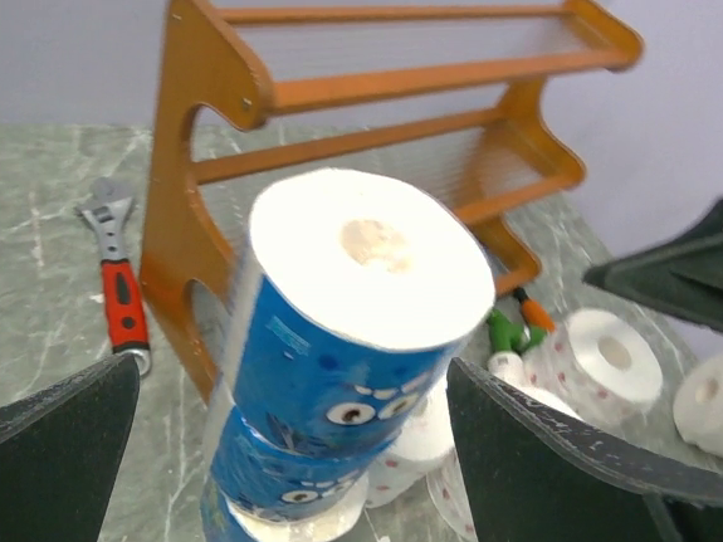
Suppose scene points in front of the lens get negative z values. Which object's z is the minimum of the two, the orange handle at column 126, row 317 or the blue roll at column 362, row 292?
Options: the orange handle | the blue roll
the orange handle
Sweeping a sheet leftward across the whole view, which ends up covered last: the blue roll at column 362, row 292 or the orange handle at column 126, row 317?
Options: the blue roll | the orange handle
the orange handle
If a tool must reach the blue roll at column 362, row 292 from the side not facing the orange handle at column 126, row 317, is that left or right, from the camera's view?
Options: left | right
right
